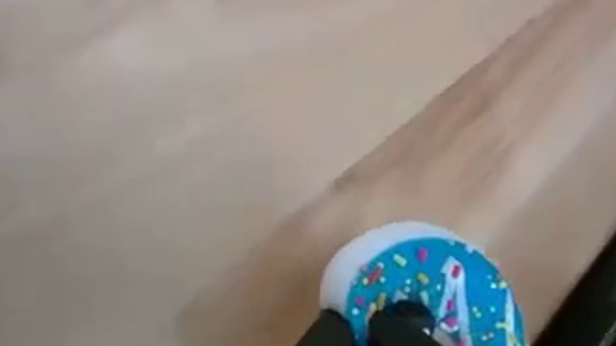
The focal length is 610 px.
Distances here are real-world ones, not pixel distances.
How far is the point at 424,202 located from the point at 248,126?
0.055 m

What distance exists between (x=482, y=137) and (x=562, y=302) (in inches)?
2.96

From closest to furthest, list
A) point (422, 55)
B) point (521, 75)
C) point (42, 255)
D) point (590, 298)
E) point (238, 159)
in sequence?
point (42, 255) < point (238, 159) < point (422, 55) < point (521, 75) < point (590, 298)

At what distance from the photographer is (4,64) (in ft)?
0.263

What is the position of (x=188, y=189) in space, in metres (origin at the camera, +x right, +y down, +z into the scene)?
(-0.020, 0.003, 0.100)

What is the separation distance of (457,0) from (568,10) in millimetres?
58

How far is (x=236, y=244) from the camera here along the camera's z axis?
0.353 ft

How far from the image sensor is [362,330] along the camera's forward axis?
0.313 ft

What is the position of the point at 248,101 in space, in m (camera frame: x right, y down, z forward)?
(-0.011, -0.012, 0.109)

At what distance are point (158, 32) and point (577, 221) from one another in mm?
160

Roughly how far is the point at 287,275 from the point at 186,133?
3.5 cm

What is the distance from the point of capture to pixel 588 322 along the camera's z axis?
196 mm

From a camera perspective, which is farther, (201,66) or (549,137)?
(549,137)

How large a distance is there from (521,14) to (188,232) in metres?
0.117

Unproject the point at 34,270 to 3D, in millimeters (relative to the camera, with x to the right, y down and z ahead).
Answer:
(-39, 14, 83)

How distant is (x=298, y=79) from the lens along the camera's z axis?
11.7 cm

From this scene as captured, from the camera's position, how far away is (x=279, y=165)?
0.374ft

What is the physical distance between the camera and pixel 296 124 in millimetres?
117

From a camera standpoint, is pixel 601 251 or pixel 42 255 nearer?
pixel 42 255

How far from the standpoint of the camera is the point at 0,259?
0.263 ft

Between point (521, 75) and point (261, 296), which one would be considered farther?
point (521, 75)

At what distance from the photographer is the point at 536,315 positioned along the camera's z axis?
0.188m

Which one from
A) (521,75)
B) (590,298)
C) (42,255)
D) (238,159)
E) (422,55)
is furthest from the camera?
(590,298)
